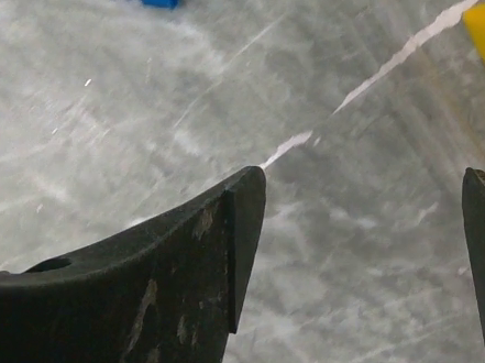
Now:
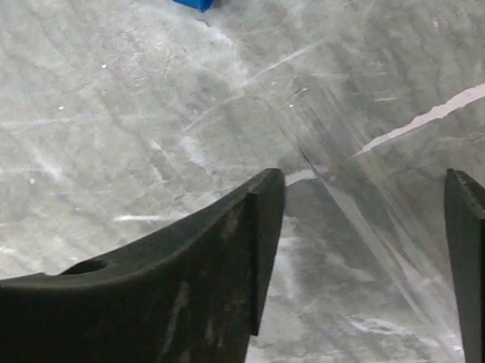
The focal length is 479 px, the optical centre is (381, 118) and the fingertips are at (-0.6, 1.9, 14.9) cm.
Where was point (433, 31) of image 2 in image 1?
out of view
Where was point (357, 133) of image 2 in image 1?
[332, 92]
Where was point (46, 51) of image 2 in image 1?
[29, 79]
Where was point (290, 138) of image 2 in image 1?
[274, 110]
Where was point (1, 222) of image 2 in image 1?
[17, 255]
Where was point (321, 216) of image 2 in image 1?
[317, 177]
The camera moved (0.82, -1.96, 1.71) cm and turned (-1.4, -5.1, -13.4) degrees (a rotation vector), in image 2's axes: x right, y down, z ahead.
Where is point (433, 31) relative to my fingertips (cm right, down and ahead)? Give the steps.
Match in image 1: out of view, so can't triangulate
Depth ≈ 14.2 cm
Right of the camera = (x − centre x) × depth / focal length = (433 − 381) × 14.2 / 479 = 1.5 cm
Down from the camera = (y − centre y) × depth / focal length = (31 − 118) × 14.2 / 479 = -2.6 cm
From the fingertips = (right, down, depth) − fingertips = (1.5, -2.6, 14.2) − (-0.6, 1.9, 14.9) = (2.1, -4.5, -0.7) cm
Would closing now pinch that exact spot? no
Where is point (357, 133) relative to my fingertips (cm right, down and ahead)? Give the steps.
Match in image 1: (332, 92)
Lens distortion: small
Corrected for the turn = (332, 92) rotated by (1.4, 5.1, 13.4) degrees = (383, 75)
Parallax in y = 75 − 133 = -58 px
Pixels from centre = 75 − 118 = -43 px
Depth = (focal length × move down − pixels from centre × move ahead) / parallax = (479 × (-1.96) − (-43) × 1.71) / (-58) = (-938.84 − (-73.53)) / (-58) = -865.31 / (-58) = 14.9 cm
Right of the camera = (x − centre x) × depth / focal length = (357 − 381) × 14.9 / 479 = -0.7 cm
Down from the camera = (y − centre y) × depth / focal length = (133 − 118) × 14.9 / 479 = 0.5 cm
From the fingertips = (right, down, depth) − fingertips = (-0.7, 0.5, 14.9) − (-0.6, 1.9, 14.9) = (-0.1, -1.4, 0.0) cm
Would closing now pinch that exact spot? maybe
